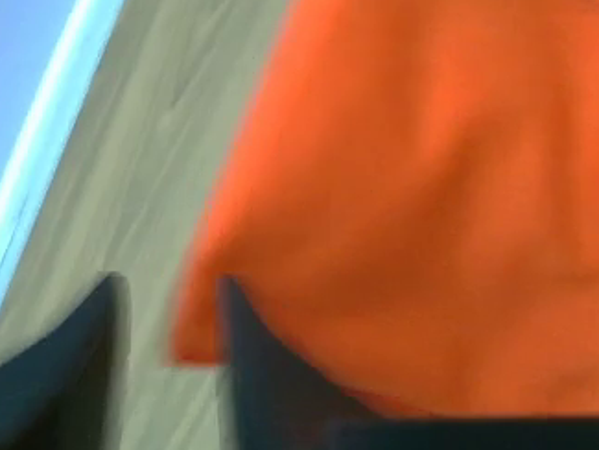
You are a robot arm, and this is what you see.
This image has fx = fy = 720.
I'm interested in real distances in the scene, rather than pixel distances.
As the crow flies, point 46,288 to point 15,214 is 55 mm.
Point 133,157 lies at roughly 339 mm from the camera.
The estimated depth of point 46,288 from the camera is 368 mm.
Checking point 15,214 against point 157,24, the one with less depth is point 157,24.
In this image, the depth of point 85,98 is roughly 367 mm.
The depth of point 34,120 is 394 mm.
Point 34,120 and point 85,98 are 48 mm apart.
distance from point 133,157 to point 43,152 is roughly 78 mm
